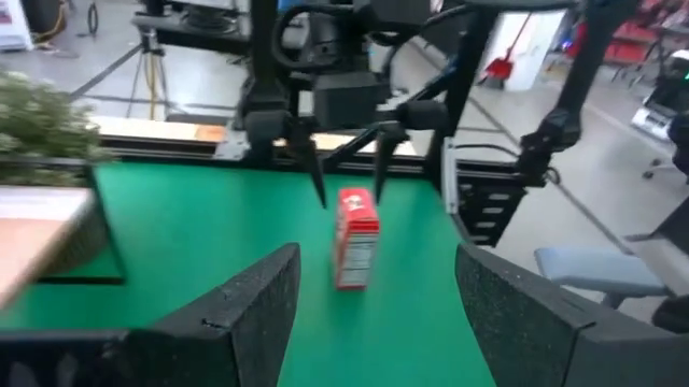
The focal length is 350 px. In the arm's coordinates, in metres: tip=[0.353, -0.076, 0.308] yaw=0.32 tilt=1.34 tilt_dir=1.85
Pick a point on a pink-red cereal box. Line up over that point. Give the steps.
Pink-red cereal box: at (355, 239)
Where the gripper would land: below the picture
Gap right in the picture ≈ 0.031 m
Gap up in the picture ≈ 0.248 m
Picture right, in the arm's axes = (cos(yaw), sin(yaw)) = (cos(0.32), sin(0.32)) = (0.949, 0.315)
Picture up, in the arm's axes = (-sin(yaw), cos(yaw)) = (-0.315, 0.949)
Move = gap right × picture right + gap up × picture up = 0.031 × (0.949, 0.315) + 0.248 × (-0.315, 0.949) = (-0.049, 0.245) m
Goal = tip + move = (0.353, -0.076) + (-0.049, 0.245) = (0.304, 0.169) m
Length of the move = √((-0.049)² + 0.245²) = 0.250 m
Already lined up (within 0.02 m)? 0.250 ≥ 0.02, so no
